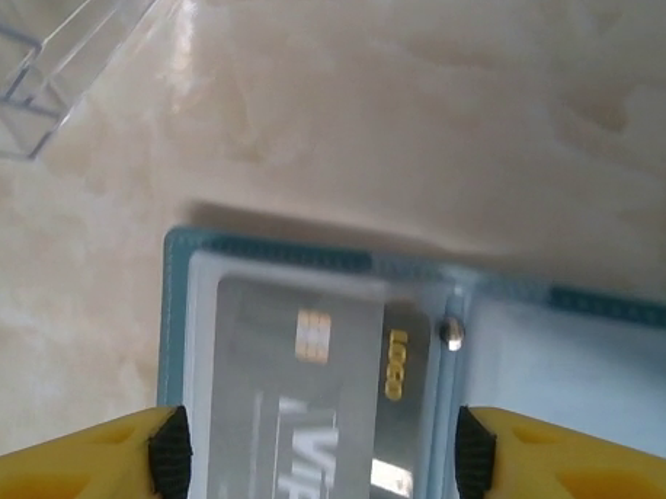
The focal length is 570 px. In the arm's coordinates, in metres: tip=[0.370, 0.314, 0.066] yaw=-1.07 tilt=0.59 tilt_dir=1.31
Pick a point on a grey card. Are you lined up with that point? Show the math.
Grey card: pixel (291, 358)
Spot straight below the gripper: (397, 367)
Gap right in the image ≈ -0.026 m
Gap up in the image ≈ 0.000 m
Image right, in the arm's axes = (cos(yaw), sin(yaw)) = (cos(-1.07), sin(-1.07)) = (0.480, -0.877)
Image up, in the arm's axes = (-sin(yaw), cos(yaw)) = (0.877, 0.480)
Move = gap right · image right + gap up · image up = -0.026 · (0.480, -0.877) + 0.000 · (0.877, 0.480) = (-0.012, 0.023) m
Goal = tip + move = (0.370, 0.314) + (-0.012, 0.023) = (0.358, 0.337) m
Length of the move = √((-0.012)² + 0.023²) = 0.026 m
Lined up (within 0.02 m)? 0.026 ≥ 0.02, so no
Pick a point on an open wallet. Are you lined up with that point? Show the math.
Open wallet: pixel (611, 373)
Spot straight below the gripper: (397, 367)
Gap right in the image ≈ 0.043 m
Gap up in the image ≈ 0.004 m
Image right, in the arm's axes = (cos(yaw), sin(yaw)) = (cos(-1.07), sin(-1.07)) = (0.480, -0.877)
Image up, in the arm's axes = (-sin(yaw), cos(yaw)) = (0.877, 0.480)
Move = gap right · image right + gap up · image up = 0.043 · (0.480, -0.877) + 0.004 · (0.877, 0.480) = (0.024, -0.036) m
Goal = tip + move = (0.370, 0.314) + (0.024, -0.036) = (0.394, 0.278) m
Length of the move = √(0.024² + (-0.036)²) = 0.043 m
Lined up (within 0.02 m)? 0.043 ≥ 0.02, so no
